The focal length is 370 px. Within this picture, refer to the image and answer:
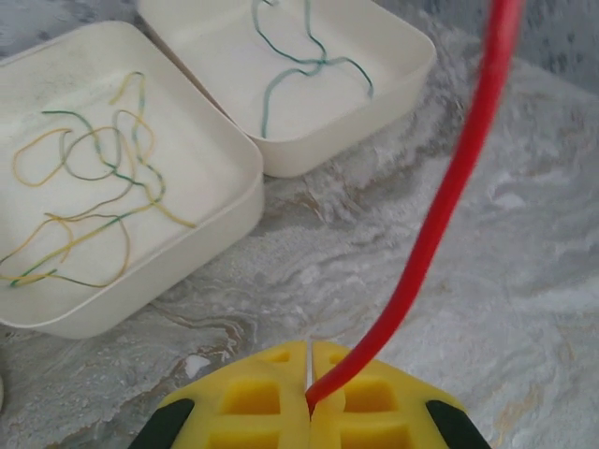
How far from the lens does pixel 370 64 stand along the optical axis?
51.6 cm

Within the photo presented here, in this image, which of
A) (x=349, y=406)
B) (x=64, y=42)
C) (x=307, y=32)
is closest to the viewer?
(x=349, y=406)

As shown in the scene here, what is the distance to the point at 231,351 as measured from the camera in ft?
1.082

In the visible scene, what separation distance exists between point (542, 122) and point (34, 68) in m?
0.646

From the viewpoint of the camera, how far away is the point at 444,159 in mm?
433

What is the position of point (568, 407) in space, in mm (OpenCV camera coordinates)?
(216, 149, 296)

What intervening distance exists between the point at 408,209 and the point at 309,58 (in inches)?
11.21

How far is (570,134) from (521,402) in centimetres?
33.1

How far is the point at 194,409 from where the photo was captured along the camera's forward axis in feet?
0.201

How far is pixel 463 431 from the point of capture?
0.055 meters

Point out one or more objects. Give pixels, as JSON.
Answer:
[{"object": "red cable", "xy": [440, 215]}, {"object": "green cable", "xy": [322, 62]}]

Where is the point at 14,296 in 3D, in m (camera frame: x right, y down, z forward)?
(-0.249, 0.062, 0.312)

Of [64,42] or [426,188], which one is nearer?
[426,188]

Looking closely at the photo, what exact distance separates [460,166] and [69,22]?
587 mm

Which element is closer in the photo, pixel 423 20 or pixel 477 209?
pixel 477 209

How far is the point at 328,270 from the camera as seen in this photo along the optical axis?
14.43 inches

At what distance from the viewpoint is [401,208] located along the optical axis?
401 millimetres

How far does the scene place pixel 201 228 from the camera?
0.310m
